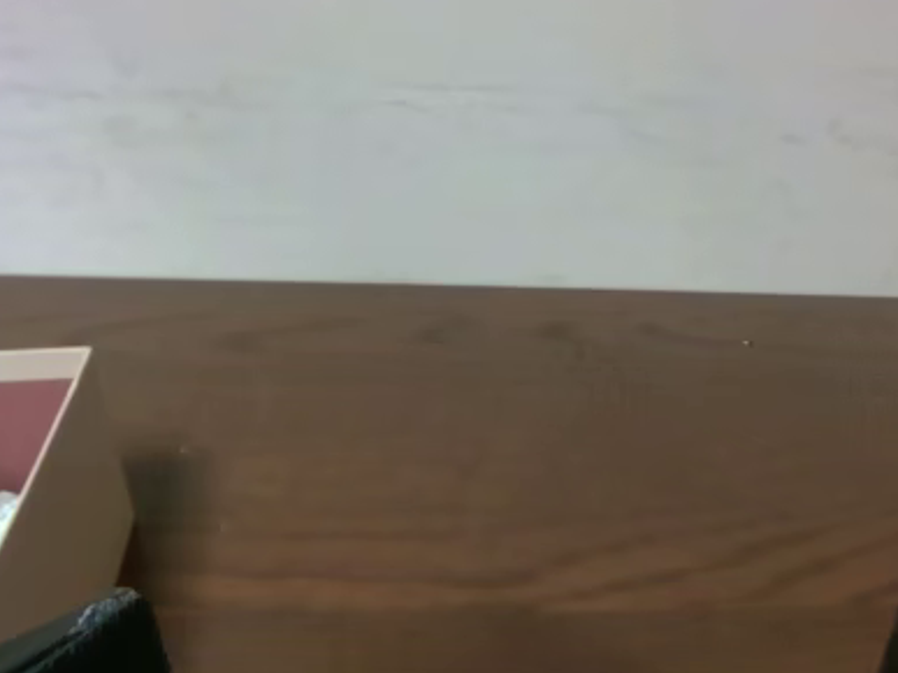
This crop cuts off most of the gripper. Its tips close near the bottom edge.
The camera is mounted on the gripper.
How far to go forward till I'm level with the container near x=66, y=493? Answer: 6.1 in.
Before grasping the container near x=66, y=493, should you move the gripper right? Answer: No.
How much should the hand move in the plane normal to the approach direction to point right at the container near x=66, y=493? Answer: 6.3 in left; 3.0 in down.
